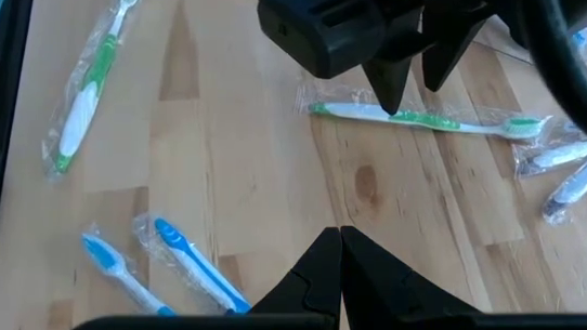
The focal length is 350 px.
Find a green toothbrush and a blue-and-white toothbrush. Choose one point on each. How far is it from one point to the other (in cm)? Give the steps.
Green toothbrush: at (519, 128), depth ≈ 27.8 cm
Blue-and-white toothbrush: at (107, 259), depth ≈ 20.6 cm
Gap in the image plane ≈ 30.0 cm
Depth gap = 27.8 - 20.6 = 7.2 cm
Distance = √(gap in the image plane² + depth gap²) = √(30.0² + 7.2²) = 30.9 cm
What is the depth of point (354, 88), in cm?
29.1
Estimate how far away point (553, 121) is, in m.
0.298
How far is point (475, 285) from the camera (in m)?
0.235
